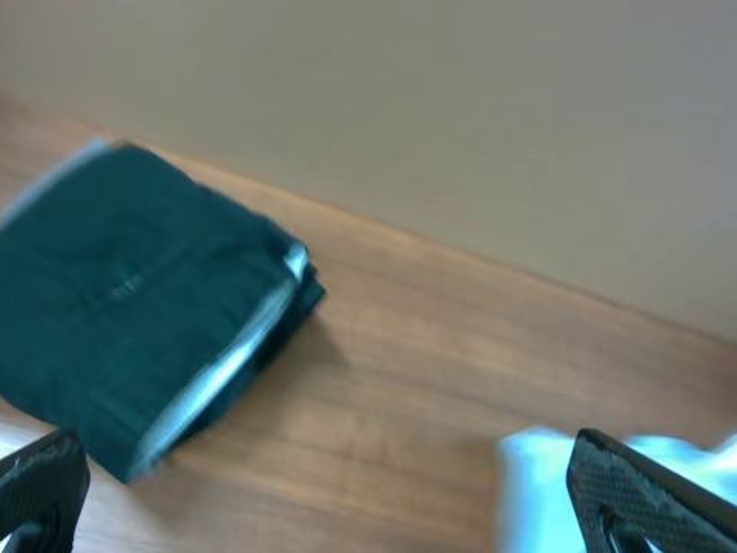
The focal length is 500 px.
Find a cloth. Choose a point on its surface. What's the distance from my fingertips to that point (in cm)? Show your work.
Where the fingertips would meet: pixel (327, 454), depth ≈ 9.5 cm
Cloth: pixel (132, 292), depth ≈ 39.7 cm
Ahead = object depth - fingertip depth = 39.7 - 9.5 = 30.2 cm
Right of the fingertips ≈ -15.8 cm
Down from the fingertips ≈ -2.2 cm
Distance = √(ahead² + right² + down²) = √(30.2² + (-15.8)² + (-2.2)²) = 34.2 cm
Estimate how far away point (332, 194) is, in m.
0.668
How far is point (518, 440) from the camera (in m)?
0.549
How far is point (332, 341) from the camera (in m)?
0.561
